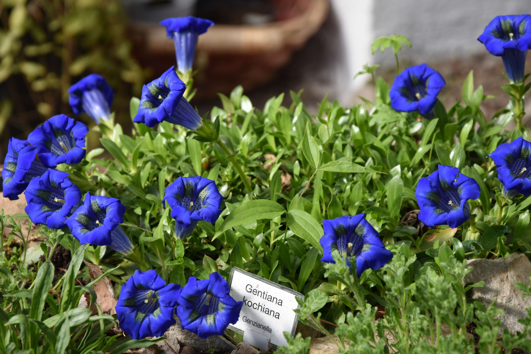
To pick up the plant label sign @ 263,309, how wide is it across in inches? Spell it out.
Two inches.

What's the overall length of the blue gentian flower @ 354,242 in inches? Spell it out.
Two inches.

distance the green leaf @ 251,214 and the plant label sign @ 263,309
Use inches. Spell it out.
Three inches.

